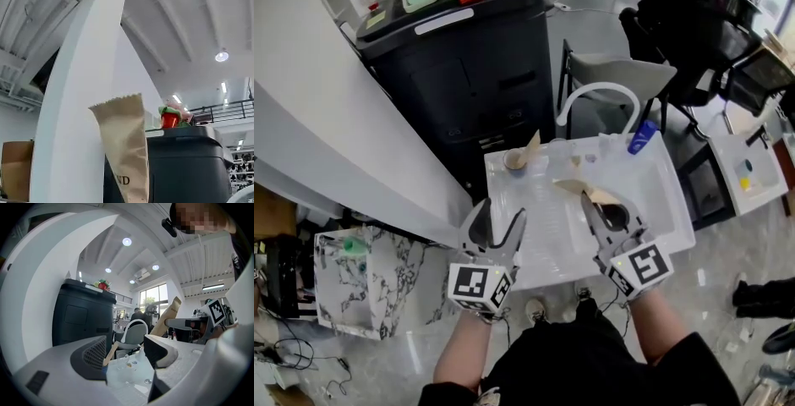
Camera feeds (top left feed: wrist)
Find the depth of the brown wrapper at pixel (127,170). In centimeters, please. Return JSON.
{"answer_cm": 7.8}
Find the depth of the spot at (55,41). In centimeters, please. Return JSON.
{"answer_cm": 186.3}
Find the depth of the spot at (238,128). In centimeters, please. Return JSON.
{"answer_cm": 443.0}
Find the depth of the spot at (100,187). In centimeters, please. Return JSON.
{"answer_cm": 54.0}
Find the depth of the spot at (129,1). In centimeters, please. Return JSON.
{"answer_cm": 444.8}
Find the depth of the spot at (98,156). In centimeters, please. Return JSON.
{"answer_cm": 58.8}
